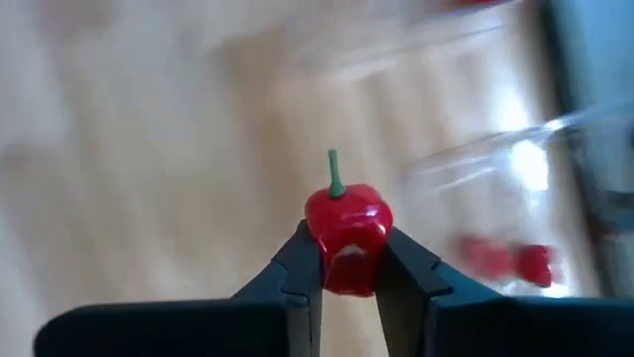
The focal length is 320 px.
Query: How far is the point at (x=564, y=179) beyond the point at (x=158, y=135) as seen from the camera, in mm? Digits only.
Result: 117
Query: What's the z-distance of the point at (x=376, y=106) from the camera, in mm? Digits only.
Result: 243
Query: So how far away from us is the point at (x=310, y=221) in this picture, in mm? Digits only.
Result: 90
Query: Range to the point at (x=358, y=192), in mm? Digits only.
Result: 92
